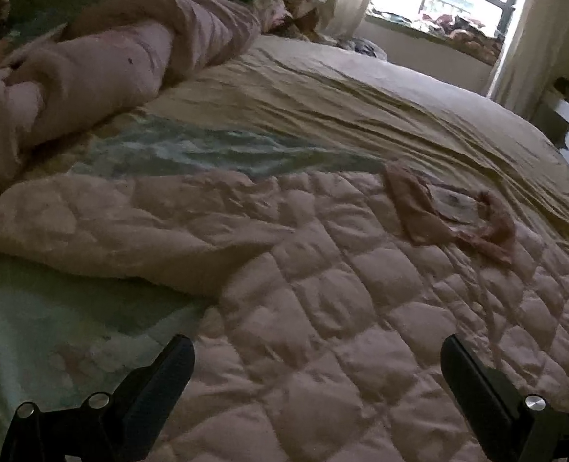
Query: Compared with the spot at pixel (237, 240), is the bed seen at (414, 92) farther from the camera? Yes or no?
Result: yes
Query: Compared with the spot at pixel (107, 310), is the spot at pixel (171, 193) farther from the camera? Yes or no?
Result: yes
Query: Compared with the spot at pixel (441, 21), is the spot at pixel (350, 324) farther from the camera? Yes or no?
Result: no
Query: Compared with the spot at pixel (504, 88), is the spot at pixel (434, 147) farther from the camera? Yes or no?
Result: no
